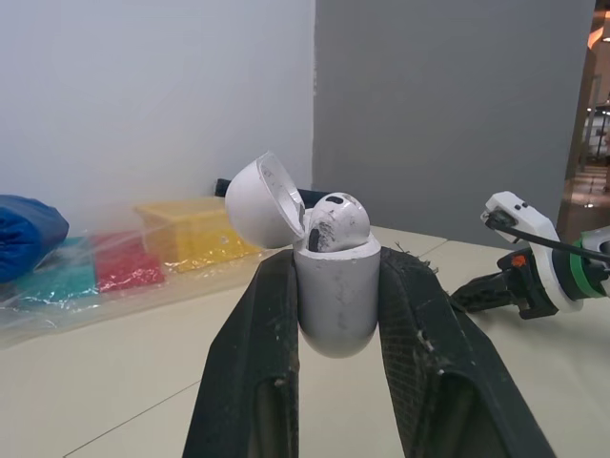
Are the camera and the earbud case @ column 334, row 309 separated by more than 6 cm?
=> yep
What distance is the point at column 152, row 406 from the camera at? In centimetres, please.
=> 24.0 cm
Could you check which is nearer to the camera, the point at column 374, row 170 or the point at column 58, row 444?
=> the point at column 58, row 444
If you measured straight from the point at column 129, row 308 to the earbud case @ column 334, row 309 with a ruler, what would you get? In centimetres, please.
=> 35.4 cm
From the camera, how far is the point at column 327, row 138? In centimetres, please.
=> 96.3 cm
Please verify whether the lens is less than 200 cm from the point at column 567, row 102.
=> yep
